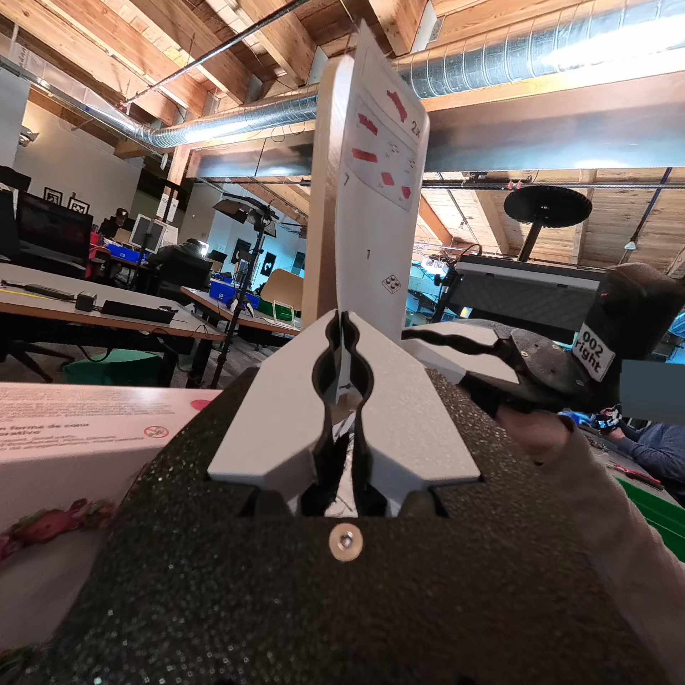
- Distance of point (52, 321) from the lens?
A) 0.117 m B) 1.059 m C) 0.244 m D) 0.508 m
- B
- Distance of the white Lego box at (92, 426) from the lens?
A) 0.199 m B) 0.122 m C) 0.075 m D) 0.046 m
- B
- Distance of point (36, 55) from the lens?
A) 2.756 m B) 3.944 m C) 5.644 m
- B
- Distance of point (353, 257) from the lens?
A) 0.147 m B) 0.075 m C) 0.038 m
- A
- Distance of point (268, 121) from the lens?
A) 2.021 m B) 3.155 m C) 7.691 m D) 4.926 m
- B
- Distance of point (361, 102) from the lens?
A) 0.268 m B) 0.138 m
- B
